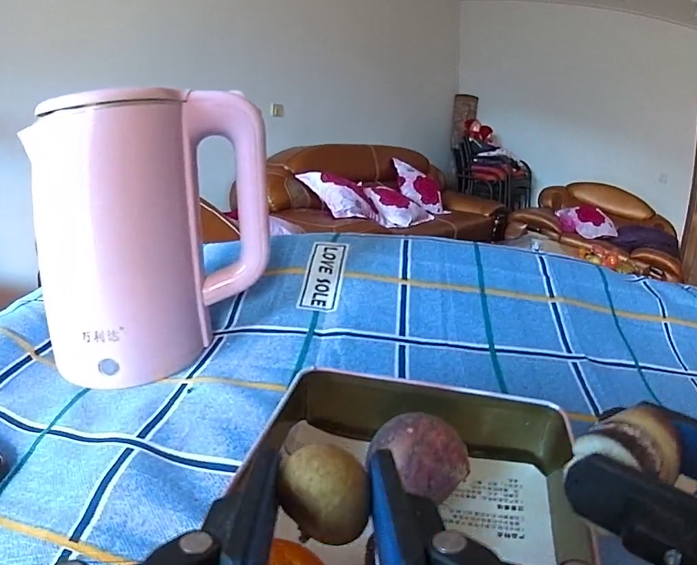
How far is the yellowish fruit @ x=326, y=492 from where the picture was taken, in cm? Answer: approximately 9.6 cm
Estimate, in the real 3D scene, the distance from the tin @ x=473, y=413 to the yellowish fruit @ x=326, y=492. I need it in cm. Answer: approximately 14.5 cm
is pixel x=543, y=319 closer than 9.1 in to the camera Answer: no
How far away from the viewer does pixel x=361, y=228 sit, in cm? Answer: approximately 217.9 cm
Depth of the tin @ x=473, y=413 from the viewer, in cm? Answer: approximately 21.8 cm
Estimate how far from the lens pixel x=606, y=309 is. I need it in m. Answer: approximately 0.393 m
